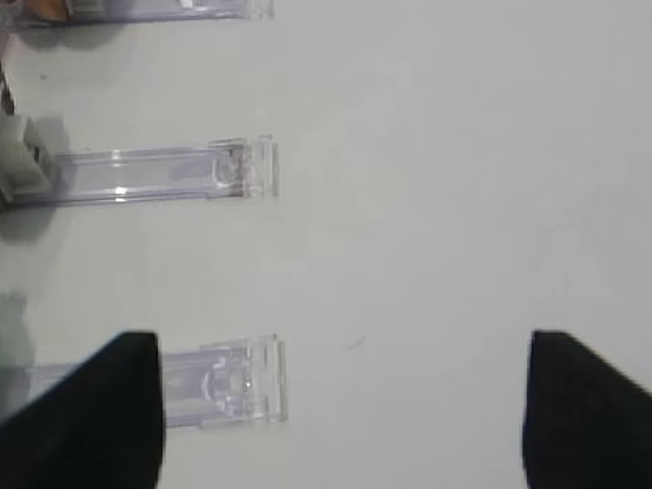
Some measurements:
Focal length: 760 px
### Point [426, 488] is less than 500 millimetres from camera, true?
Yes

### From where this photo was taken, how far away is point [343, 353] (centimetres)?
35.4

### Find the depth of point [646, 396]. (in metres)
0.096

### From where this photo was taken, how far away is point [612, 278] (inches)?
14.7

